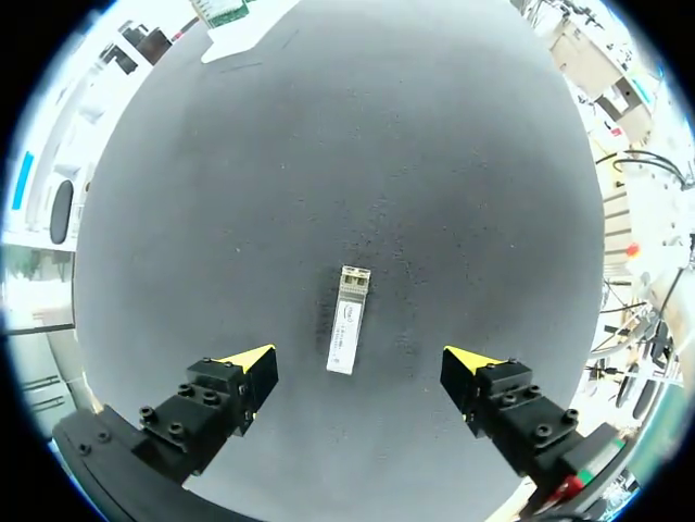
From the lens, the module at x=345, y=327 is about 110 mm away.
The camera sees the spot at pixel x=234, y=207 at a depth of 124 mm.
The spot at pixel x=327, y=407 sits 113 mm from the camera.
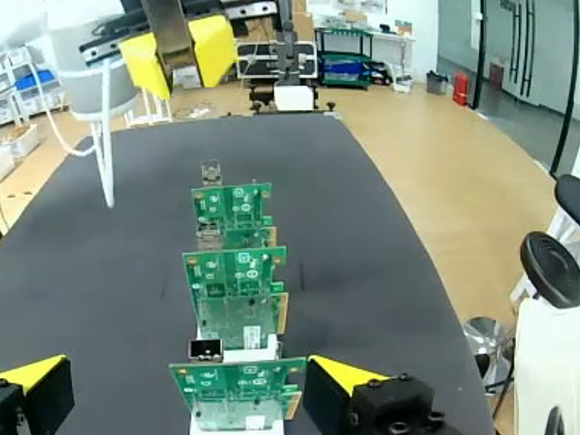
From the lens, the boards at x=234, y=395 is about 161 mm away.
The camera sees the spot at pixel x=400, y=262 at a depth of 402 mm.
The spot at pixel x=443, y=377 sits 275 mm from the camera.
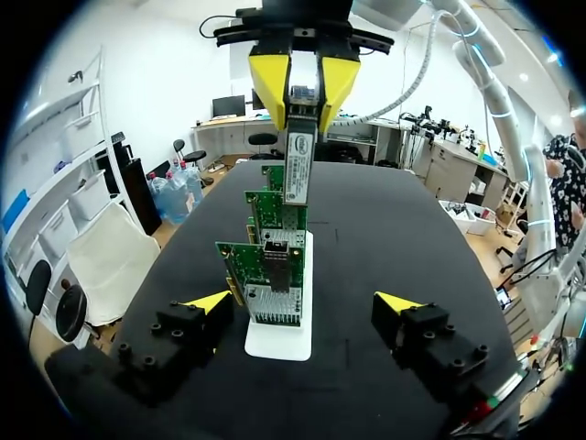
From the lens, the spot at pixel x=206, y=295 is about 252 mm away.
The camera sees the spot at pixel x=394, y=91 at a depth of 2103 mm.
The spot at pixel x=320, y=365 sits 181 mm from the camera.
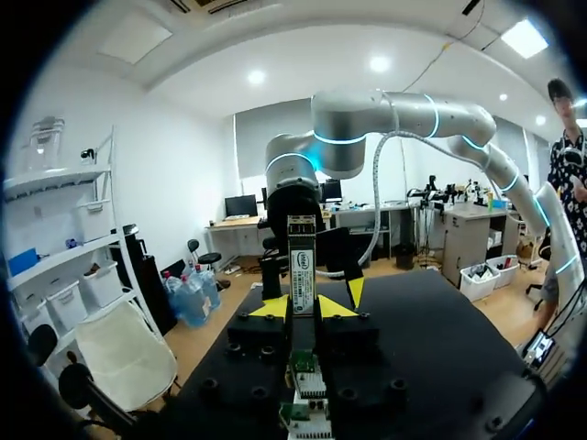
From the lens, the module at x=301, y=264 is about 107 mm away.
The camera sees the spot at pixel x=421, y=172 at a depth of 2514 mm.
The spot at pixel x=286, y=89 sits 2280 mm from the camera.
